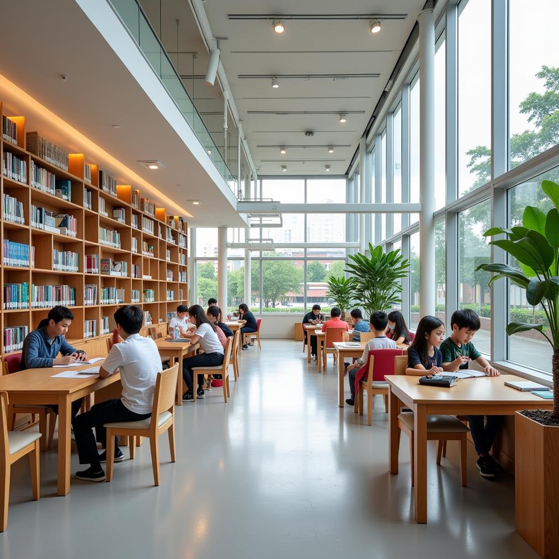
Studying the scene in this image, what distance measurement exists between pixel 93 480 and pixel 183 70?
17.1 ft

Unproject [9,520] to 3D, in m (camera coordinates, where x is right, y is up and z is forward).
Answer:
(-1.59, -1.42, 2.77)

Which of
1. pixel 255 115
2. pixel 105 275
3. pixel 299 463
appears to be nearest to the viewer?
pixel 299 463

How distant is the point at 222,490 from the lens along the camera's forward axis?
127 inches

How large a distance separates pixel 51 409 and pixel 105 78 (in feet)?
9.13

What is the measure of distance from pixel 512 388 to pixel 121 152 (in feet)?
16.9

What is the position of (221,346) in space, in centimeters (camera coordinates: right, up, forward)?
(-76, -88, 613)

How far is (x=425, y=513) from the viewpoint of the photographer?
2791 mm

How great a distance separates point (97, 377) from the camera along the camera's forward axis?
3.48 metres

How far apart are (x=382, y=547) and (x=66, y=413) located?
2.13 metres

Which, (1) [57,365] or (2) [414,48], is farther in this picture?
(2) [414,48]

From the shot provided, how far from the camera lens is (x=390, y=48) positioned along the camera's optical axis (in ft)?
25.1

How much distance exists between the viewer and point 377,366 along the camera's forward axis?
16.2 ft

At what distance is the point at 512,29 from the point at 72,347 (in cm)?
535

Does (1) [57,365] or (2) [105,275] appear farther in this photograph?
(2) [105,275]

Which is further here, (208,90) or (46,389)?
(208,90)

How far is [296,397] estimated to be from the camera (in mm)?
6216

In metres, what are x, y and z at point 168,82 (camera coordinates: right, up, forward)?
(-1.18, 2.10, 5.00)

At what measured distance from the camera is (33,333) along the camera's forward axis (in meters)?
4.10

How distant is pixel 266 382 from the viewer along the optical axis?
23.6 feet

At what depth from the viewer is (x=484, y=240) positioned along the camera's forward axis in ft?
17.2

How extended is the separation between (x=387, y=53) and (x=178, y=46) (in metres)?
3.47

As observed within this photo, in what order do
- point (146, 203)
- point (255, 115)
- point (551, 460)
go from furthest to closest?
point (255, 115)
point (146, 203)
point (551, 460)
